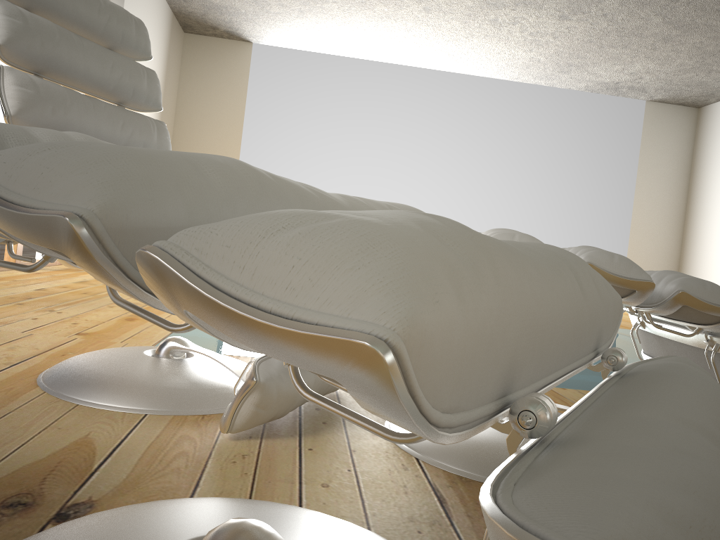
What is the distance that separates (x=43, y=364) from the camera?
4.95ft

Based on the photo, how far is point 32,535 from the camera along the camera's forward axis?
2.18 ft

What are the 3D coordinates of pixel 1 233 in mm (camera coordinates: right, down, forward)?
(-212, -10, 369)

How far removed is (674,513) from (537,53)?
6438mm

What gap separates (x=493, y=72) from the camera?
6858 millimetres

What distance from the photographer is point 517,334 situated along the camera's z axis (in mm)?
319

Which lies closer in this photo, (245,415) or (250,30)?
(245,415)

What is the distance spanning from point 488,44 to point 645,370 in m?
5.92

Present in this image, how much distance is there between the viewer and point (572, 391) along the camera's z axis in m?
1.95

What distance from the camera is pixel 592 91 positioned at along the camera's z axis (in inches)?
282

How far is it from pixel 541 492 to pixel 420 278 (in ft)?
0.29

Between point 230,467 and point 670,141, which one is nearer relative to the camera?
point 230,467

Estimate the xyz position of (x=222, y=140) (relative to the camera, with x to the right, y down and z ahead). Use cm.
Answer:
(-150, -121, 681)

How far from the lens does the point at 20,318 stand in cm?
208

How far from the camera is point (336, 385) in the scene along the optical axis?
1.15ft

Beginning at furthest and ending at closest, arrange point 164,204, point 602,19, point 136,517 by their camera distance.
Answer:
1. point 602,19
2. point 136,517
3. point 164,204

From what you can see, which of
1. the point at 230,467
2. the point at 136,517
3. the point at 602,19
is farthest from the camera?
the point at 602,19

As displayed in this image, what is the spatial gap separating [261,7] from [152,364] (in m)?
5.04

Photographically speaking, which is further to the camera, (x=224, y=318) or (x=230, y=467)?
(x=230, y=467)

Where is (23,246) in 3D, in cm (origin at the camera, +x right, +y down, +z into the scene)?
(-205, -3, 379)

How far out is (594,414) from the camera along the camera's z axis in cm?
37

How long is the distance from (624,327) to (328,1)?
11.9 feet

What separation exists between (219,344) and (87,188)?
1.82 metres
